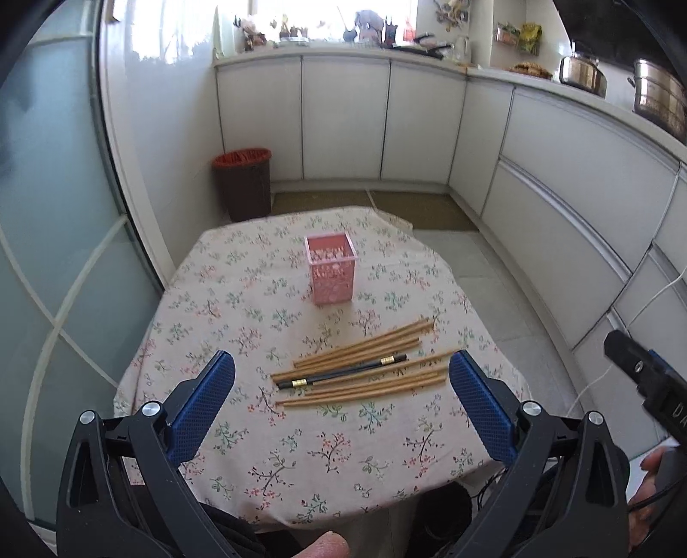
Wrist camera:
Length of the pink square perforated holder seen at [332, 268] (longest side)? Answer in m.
0.12 m
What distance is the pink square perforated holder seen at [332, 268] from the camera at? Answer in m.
0.42 m
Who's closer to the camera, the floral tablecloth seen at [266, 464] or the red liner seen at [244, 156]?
The floral tablecloth
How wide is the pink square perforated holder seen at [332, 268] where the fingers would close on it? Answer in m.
0.07 m
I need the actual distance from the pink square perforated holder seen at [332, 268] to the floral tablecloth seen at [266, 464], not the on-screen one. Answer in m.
0.30 m
